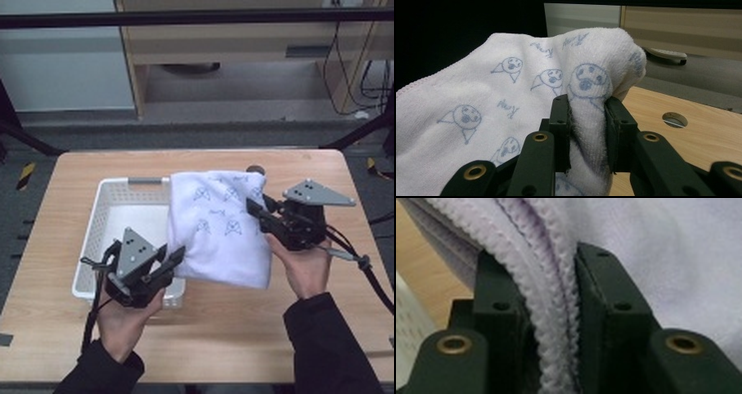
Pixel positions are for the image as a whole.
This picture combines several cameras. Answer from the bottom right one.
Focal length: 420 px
What distance is pixel (708, 360) from the camera at?
Answer:
7.2 cm.
Which object has the greater depth, pixel (735, 218) or pixel (427, 247)?
Answer:
Pixel (427, 247).
Based on this photo, what's the distance between pixel (427, 247) and pixel (628, 280)?
Answer:
33.8 cm.
I'd like the distance from the camera to pixel (494, 371).
Answer:
7.8 cm.
